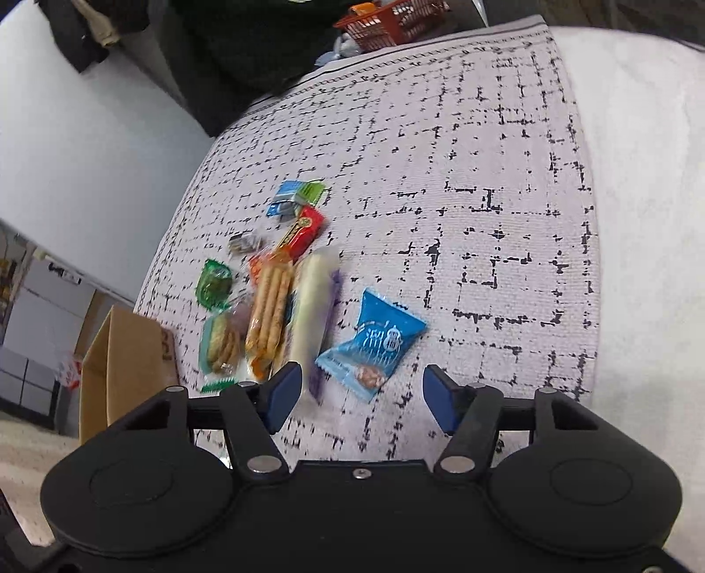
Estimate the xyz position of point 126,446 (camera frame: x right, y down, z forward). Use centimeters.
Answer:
(-5.1, 3.4, 5.1)

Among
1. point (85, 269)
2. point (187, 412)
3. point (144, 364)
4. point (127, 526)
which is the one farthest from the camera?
point (85, 269)

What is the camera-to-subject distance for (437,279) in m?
0.222

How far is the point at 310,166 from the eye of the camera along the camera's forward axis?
1.205ft

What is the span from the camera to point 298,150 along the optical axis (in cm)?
39.4

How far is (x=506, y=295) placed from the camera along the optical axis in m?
0.196

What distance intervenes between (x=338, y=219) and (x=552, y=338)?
0.210m

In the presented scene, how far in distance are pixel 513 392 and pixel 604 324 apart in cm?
7.0

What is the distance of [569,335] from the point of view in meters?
0.167

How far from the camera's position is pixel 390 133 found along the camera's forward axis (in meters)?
0.319

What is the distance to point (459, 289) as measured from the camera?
0.695 ft

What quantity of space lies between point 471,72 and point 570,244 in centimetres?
23.8

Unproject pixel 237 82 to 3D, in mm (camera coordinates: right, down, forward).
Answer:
(-232, -386, 490)

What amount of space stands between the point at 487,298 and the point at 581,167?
13.1cm

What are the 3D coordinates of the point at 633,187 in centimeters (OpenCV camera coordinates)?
(20.2, -7.7, 17.3)

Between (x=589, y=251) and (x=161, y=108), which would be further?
(x=161, y=108)

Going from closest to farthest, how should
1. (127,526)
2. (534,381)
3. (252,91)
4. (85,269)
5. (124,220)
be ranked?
(127,526)
(534,381)
(252,91)
(85,269)
(124,220)

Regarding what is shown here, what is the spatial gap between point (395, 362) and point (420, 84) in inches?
12.48

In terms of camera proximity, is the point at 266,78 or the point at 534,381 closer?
the point at 534,381

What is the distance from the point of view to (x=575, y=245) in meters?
0.183

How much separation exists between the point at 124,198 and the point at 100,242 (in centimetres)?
22.2

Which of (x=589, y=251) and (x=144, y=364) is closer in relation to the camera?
(x=589, y=251)

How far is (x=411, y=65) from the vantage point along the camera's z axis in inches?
14.21
